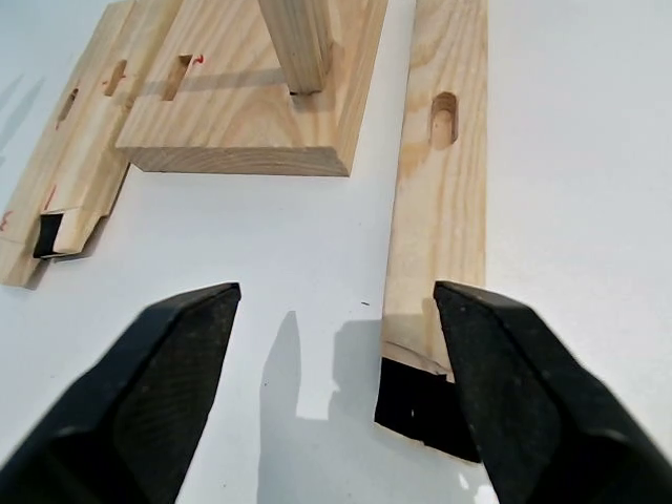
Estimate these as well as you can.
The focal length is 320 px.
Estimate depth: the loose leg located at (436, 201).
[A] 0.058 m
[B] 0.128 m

[B] 0.128 m

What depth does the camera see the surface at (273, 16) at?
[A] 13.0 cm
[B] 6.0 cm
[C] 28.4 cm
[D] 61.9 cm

[A] 13.0 cm

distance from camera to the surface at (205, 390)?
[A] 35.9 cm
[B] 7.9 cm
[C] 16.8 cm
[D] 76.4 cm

[B] 7.9 cm

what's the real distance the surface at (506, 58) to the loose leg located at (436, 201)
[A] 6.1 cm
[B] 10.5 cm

[B] 10.5 cm

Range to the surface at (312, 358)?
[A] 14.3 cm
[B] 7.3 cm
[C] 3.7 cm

[A] 14.3 cm

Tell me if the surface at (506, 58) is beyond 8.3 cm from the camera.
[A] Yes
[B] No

[A] Yes

